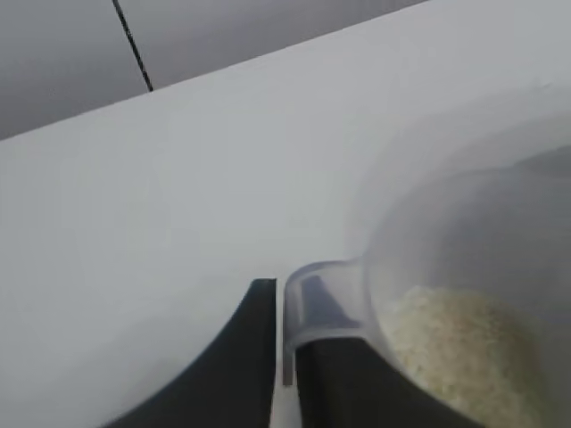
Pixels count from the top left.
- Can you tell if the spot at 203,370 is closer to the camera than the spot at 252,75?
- Yes.
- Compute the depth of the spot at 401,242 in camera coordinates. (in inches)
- Roughly 8.1 inches.
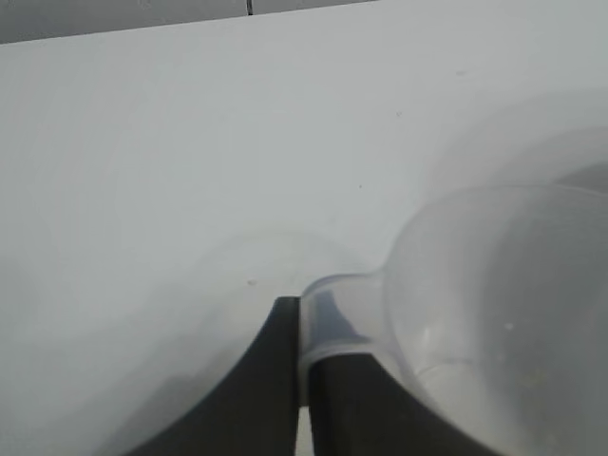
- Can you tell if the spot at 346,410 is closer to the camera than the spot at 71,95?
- Yes.
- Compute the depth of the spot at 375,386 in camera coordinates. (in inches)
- Roughly 3.1 inches.
